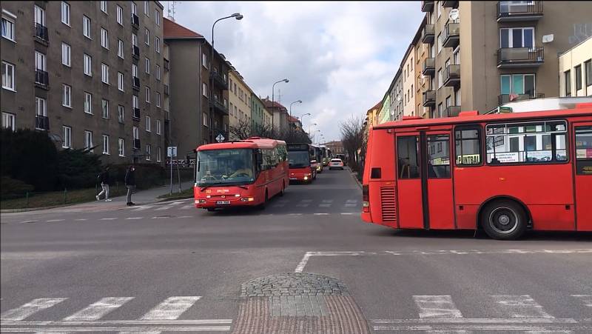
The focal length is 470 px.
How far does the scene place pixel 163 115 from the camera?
8391 millimetres

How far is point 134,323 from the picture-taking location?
511 centimetres

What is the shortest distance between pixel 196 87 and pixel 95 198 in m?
4.33

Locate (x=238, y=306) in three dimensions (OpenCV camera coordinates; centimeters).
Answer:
(-70, 171, 578)

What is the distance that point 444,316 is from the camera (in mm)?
5285

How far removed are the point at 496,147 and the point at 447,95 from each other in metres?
23.3

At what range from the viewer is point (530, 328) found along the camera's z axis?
4848 millimetres

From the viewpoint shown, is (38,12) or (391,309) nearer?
(38,12)

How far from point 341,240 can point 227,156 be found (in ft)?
22.2

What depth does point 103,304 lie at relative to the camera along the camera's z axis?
5859 mm

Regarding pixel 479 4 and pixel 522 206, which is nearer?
pixel 479 4

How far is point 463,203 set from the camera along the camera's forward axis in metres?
11.1

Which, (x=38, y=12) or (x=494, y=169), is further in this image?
(x=494, y=169)

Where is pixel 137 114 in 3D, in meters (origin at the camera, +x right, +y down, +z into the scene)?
(-2.27, -0.75, 6.72)

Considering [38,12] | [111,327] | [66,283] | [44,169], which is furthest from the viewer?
[66,283]

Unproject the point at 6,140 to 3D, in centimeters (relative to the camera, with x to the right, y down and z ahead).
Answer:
(-111, -10, 180)

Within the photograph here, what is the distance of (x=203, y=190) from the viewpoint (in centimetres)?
1652

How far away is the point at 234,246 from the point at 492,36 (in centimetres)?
665

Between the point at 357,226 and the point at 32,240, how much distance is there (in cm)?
1106

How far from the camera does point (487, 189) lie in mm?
11000

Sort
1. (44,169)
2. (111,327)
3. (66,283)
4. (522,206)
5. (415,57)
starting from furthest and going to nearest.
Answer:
(415,57), (522,206), (66,283), (111,327), (44,169)

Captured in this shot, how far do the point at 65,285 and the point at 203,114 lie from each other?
14.7 ft

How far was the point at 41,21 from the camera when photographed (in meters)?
2.12
